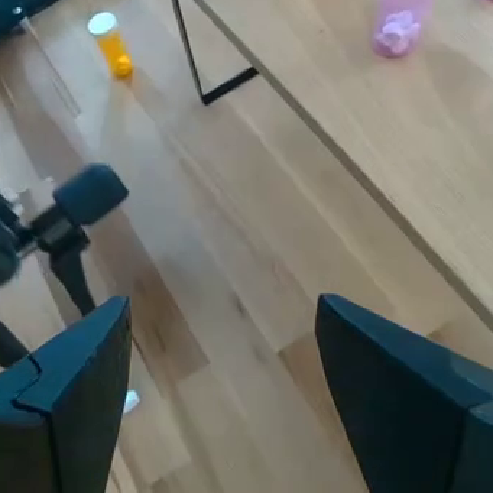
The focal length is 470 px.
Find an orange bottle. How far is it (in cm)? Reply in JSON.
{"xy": [101, 23], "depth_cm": 42.7}
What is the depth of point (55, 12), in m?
0.538
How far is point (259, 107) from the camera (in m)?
0.427
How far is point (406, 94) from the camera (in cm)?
23.1
